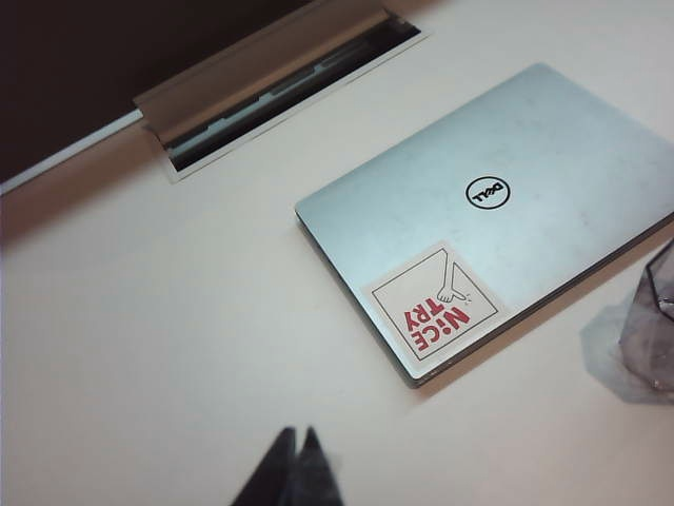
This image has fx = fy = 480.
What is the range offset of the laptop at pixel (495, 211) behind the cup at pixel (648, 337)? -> 7.2 cm.
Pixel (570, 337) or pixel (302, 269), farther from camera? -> Pixel (302, 269).
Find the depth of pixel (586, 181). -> 44.2 cm.
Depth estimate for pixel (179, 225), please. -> 54.7 cm.
